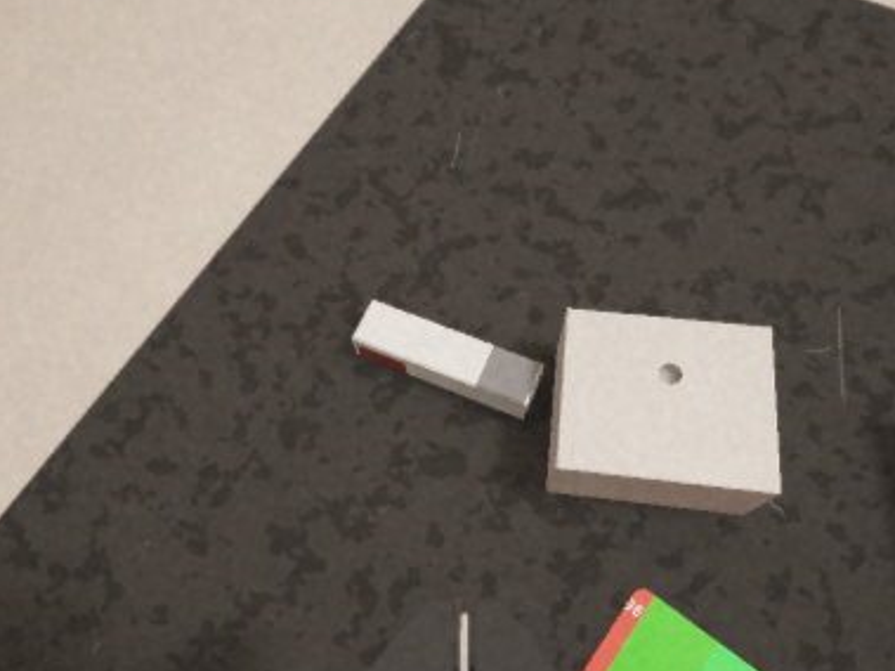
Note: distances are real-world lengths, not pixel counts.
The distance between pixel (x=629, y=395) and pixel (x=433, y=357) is 64 mm.
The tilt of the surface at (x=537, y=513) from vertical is 90 degrees.
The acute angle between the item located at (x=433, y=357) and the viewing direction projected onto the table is 61 degrees.
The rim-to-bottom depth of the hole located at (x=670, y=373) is 4 mm.
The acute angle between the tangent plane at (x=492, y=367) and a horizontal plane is 0 degrees.
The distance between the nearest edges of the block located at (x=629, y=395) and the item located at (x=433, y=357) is 5 mm.
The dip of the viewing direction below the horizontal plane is 64 degrees.
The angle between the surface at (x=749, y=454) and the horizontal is 0 degrees.
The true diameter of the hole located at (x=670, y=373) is 7 mm.
